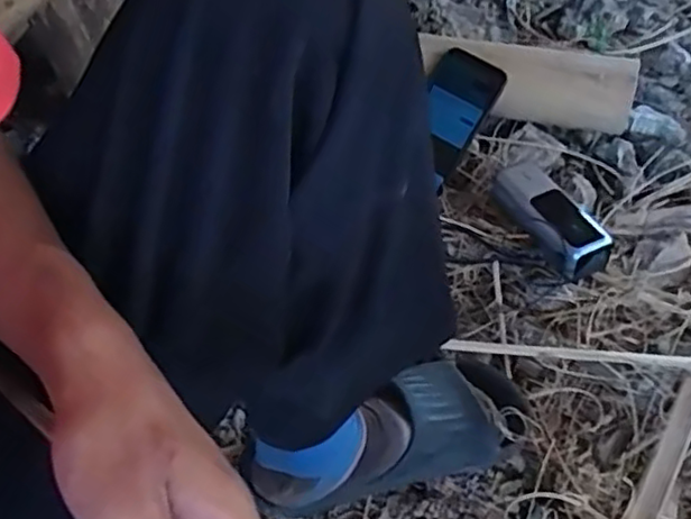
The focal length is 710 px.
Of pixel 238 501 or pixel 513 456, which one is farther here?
pixel 513 456

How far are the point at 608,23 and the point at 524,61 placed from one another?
0.770 ft

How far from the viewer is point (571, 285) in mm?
743

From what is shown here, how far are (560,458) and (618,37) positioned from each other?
660 mm

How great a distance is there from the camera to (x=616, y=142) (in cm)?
88.4

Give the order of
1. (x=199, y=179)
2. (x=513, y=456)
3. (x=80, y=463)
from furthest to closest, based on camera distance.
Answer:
(x=513, y=456)
(x=199, y=179)
(x=80, y=463)

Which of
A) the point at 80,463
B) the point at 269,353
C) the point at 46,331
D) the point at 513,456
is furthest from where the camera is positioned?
the point at 513,456

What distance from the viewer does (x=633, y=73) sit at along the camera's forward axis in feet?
2.643

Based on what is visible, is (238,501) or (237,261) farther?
(237,261)

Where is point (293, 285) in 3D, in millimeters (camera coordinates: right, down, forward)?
(-29, 15, 403)

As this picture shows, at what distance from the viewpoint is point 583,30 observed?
999 mm

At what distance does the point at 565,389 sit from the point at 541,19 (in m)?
0.625

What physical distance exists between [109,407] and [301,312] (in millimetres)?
163

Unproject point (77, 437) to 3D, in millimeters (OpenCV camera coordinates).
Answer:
(-99, 66, 270)

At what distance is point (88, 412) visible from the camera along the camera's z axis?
0.899 ft

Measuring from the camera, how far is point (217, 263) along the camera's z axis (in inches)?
14.44

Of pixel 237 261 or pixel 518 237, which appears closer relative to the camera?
pixel 237 261

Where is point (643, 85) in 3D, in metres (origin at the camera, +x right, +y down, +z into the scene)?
(0.403, -0.235, 0.949)

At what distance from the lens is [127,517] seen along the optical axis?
26.2 cm

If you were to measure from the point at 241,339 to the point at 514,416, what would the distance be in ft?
1.081

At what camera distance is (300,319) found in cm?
42.8

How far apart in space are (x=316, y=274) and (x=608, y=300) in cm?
43.7

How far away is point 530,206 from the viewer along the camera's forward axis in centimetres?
78.8
